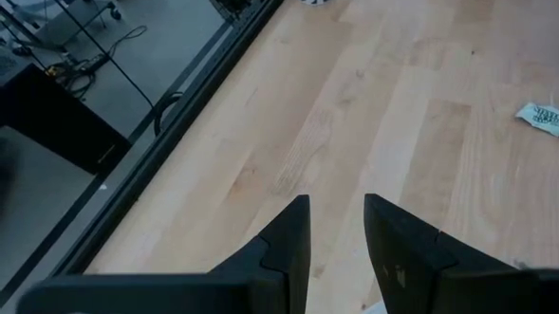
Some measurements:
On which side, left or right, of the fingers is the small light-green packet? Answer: right
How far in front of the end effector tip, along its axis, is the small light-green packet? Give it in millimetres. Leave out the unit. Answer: 222
